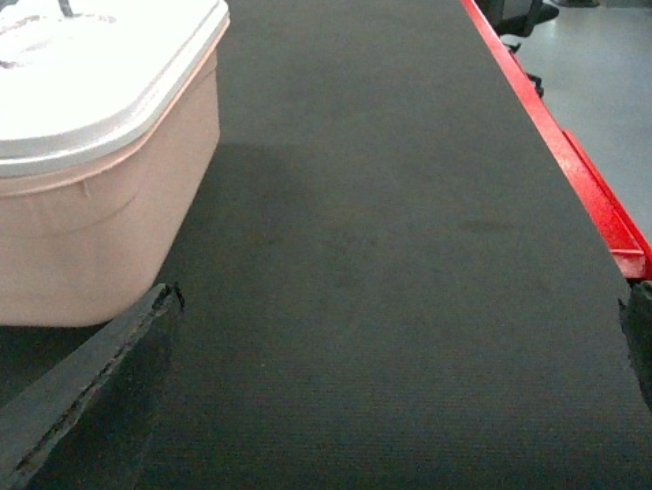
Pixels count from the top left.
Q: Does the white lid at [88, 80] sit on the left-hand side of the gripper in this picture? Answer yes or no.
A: yes
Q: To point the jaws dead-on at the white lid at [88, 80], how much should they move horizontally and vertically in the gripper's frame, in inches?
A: 6.7in to the left / 1.8in down
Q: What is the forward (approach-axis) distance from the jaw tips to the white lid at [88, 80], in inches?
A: 9.3in
